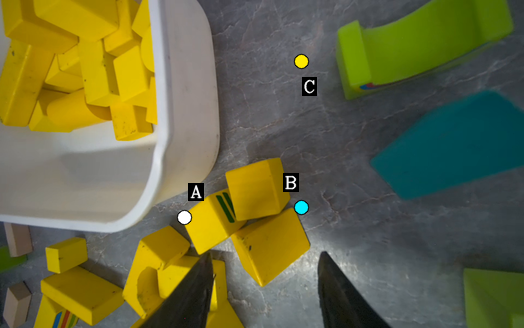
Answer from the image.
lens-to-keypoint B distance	12.9 cm
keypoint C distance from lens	12.4 cm
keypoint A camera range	12.9 cm
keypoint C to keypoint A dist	12.8 cm
